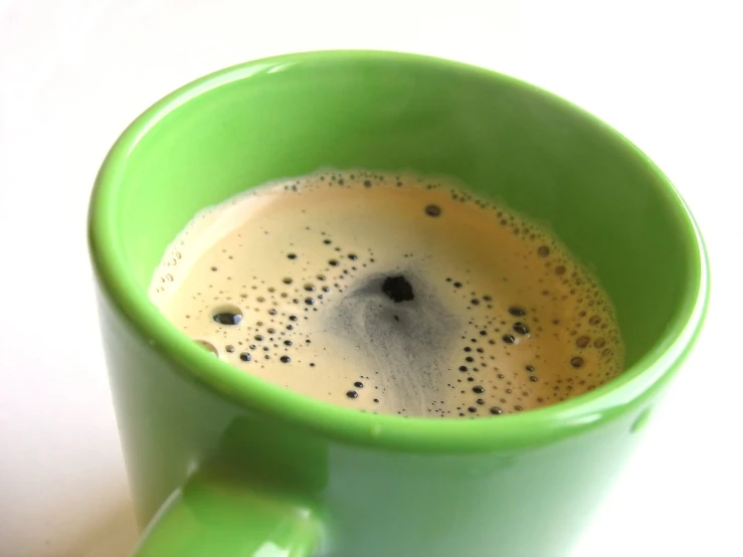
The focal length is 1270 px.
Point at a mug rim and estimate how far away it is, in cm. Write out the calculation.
Location: (350, 417)
Opposite edges: (88, 236), (672, 372)
Size in pixels = sqrt((672 - 88)**2 + (372 - 236)**2) = 600 px
True size ~ 7.5 cm
Depth = focal length * true size / size in pixels = 1270 * 7.5 / 600 = 15.9 cm
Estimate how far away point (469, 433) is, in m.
0.153
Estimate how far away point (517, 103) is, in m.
0.225
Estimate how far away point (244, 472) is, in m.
0.160
